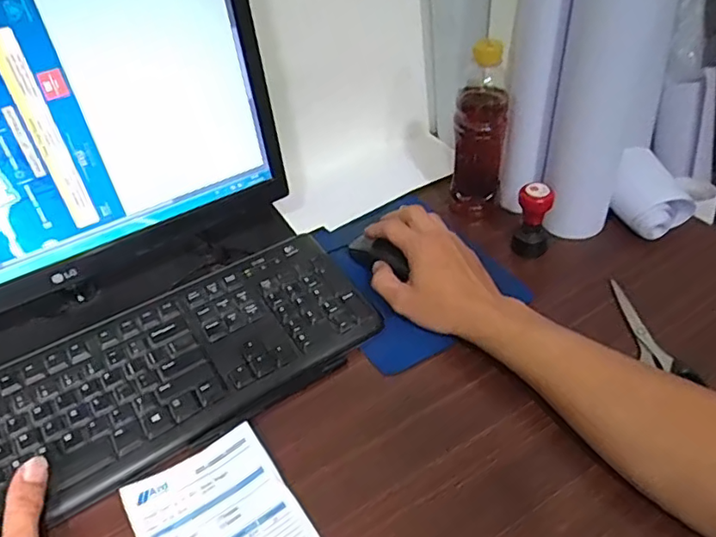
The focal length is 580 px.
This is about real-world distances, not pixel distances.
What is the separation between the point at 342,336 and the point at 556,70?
12.53 inches

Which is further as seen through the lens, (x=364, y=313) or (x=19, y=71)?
(x=364, y=313)

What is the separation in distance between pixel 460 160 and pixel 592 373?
0.932ft

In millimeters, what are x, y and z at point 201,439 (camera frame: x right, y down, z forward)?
(-124, 136, 466)

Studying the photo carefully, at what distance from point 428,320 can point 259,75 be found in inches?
10.35

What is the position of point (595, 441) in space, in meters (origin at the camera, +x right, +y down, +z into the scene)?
(0.176, 0.128, 0.426)

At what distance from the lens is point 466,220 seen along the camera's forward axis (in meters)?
0.67

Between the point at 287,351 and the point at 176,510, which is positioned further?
the point at 287,351

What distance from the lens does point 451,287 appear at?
1.654ft

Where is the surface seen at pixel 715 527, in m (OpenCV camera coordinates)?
(0.230, 0.166, 0.367)

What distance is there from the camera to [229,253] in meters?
0.64

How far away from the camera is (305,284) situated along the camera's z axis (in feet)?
1.84

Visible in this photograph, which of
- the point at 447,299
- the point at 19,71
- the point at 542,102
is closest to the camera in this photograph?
the point at 19,71

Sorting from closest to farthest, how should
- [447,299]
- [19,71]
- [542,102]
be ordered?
1. [19,71]
2. [447,299]
3. [542,102]

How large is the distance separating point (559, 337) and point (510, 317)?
0.139ft

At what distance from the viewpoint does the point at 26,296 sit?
499 mm

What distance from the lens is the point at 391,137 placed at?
780 mm

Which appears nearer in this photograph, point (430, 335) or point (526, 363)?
point (526, 363)

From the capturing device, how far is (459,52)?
26.47 inches

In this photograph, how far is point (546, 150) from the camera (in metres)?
0.60

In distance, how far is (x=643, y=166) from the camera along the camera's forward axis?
63.3cm

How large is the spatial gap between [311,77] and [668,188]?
439mm

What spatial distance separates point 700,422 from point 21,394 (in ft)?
1.69
